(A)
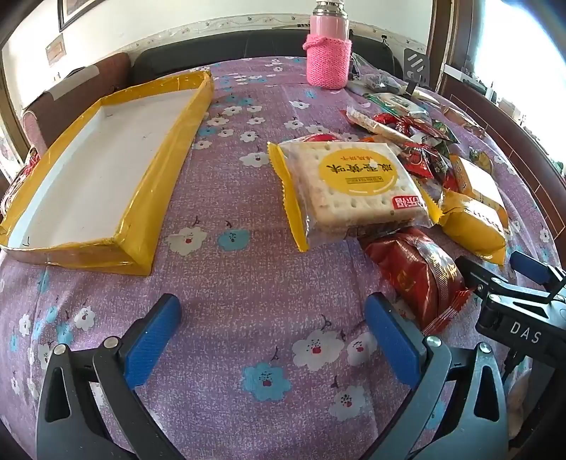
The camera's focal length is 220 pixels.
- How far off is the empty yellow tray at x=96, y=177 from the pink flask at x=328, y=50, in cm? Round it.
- Approx. 37 cm.
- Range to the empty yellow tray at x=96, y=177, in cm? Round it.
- Approx. 16 cm.
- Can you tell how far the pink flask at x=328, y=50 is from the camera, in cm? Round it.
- Approx. 25 cm.
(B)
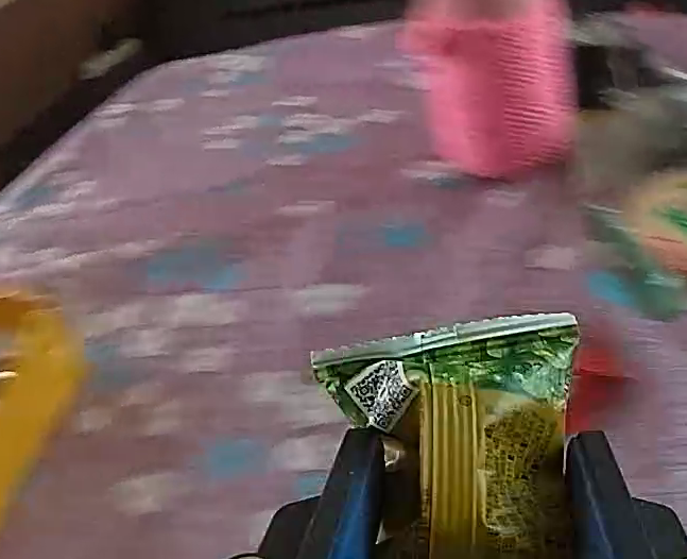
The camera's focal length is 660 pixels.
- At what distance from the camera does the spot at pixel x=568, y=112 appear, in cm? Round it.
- Approx. 37 cm.
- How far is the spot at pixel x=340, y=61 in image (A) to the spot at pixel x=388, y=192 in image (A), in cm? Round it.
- Approx. 31 cm.
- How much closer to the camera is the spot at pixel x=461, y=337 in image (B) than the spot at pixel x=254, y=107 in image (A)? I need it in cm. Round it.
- 12 cm.
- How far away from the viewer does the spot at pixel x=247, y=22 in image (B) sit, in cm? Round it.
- Approx. 150 cm.
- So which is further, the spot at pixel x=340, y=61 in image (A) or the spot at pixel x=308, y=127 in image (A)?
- The spot at pixel x=340, y=61 in image (A).
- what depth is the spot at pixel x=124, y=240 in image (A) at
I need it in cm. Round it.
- Approx. 9 cm.
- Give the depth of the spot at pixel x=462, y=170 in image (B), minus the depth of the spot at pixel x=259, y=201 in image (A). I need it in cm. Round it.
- 24 cm.
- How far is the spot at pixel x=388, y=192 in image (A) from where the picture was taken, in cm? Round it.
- Approx. 10 cm.
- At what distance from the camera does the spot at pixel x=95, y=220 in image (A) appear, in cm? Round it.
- Approx. 13 cm.
